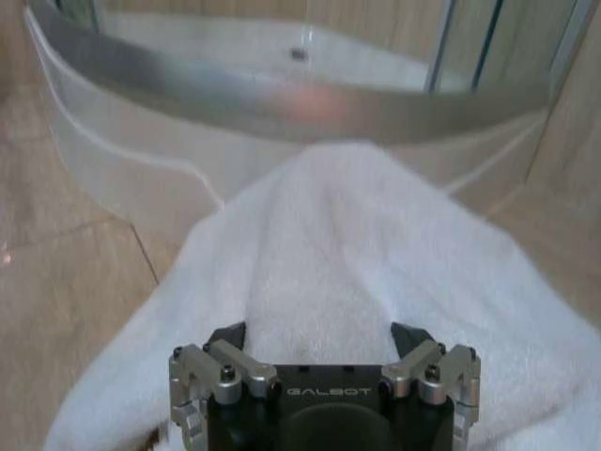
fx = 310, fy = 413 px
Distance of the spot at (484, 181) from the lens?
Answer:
0.54 m
